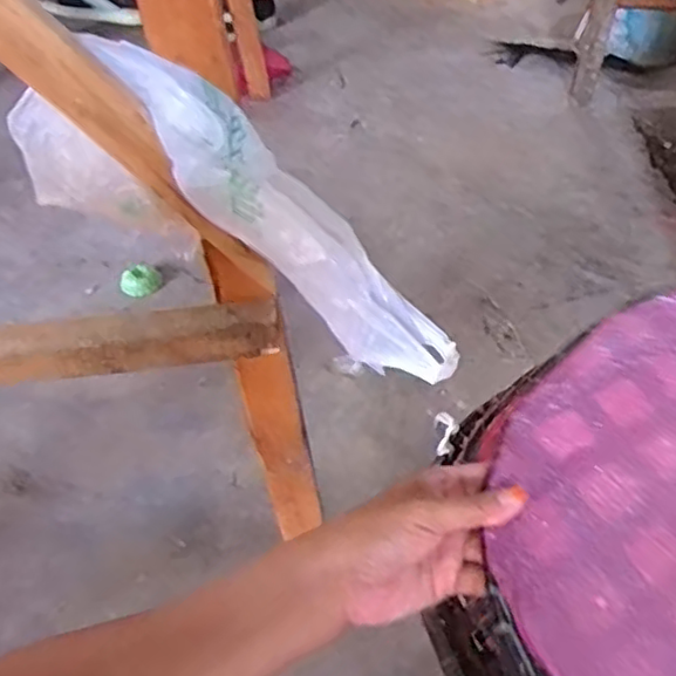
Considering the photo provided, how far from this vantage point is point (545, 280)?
125.2 centimetres

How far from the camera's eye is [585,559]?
380 millimetres

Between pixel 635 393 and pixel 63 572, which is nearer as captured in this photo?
pixel 635 393

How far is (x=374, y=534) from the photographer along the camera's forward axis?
0.388m

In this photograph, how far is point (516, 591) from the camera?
1.226 feet

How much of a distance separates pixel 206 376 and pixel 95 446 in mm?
166

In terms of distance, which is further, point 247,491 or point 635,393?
point 247,491

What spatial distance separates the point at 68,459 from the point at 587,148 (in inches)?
48.63

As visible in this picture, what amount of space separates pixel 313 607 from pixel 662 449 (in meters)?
0.221

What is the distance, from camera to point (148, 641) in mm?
382

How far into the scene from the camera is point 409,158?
1.454 meters

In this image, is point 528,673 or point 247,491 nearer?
point 528,673

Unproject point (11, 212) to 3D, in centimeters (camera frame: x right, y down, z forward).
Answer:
(-53.9, -21.3, 133.3)

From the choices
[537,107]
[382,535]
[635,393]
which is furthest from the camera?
[537,107]

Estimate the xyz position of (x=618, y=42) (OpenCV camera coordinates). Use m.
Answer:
(0.748, -0.789, 1.832)

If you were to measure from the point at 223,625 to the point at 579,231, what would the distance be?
115.5 centimetres

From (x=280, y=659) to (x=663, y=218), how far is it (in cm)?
130.9

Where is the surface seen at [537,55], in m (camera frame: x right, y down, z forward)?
(0.554, -0.782, 1.935)

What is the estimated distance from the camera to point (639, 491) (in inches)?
15.68

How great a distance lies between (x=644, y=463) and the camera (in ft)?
1.338

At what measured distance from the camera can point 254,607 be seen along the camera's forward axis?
0.378 metres

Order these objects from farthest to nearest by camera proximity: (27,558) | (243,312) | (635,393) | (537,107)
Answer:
(537,107), (27,558), (243,312), (635,393)

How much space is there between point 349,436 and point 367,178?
0.552 meters
